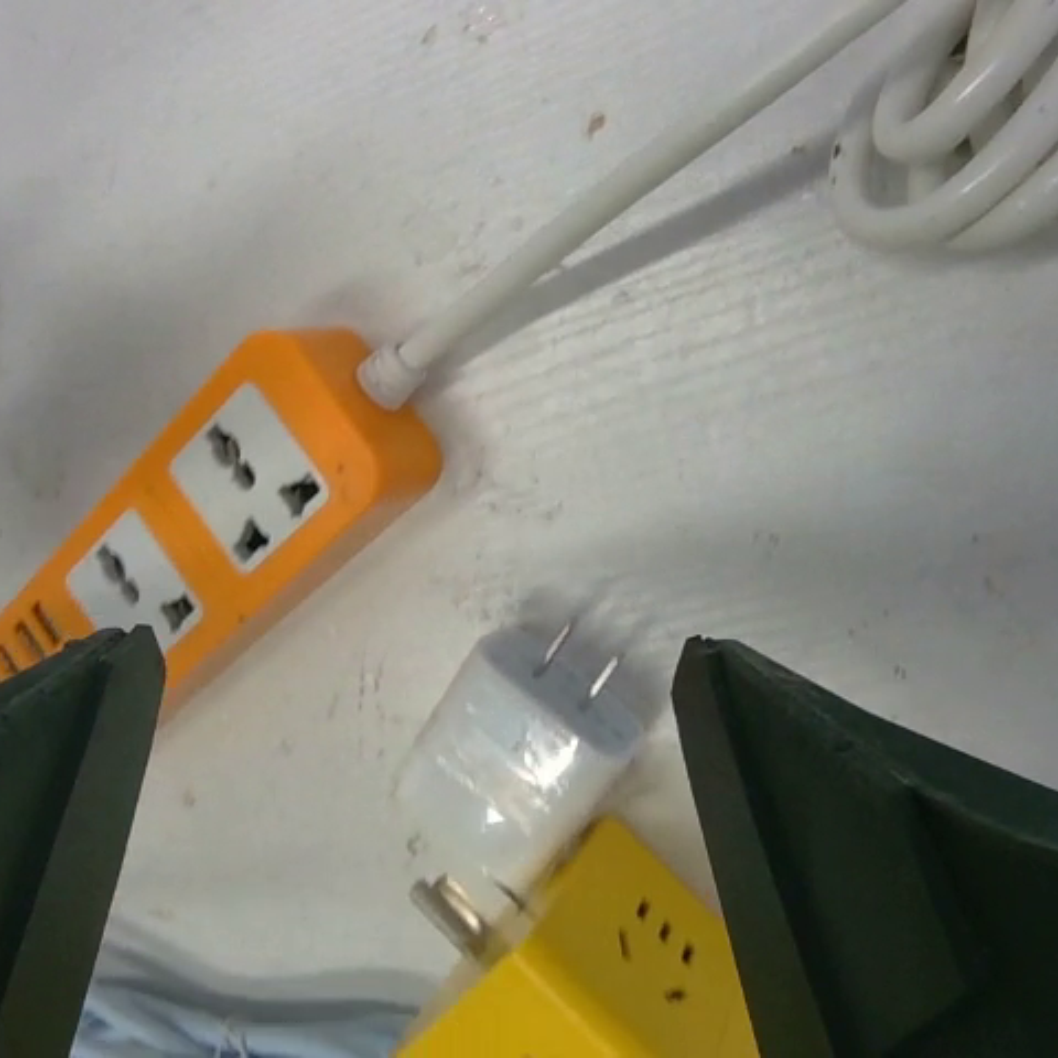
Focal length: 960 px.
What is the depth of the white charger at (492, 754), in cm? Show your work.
Actual span ≈ 4.1 cm
Opposite edges: (433, 715), (589, 819)
Apparent span = √((589 - 433)² + (819 - 715)²) = 187 px
Distance from the camera = focal length × actual span / apparent span = 960 × 4.1 / 187 = 21.0 cm
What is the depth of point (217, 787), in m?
0.285
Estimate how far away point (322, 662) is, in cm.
26.1
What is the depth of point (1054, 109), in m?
0.154
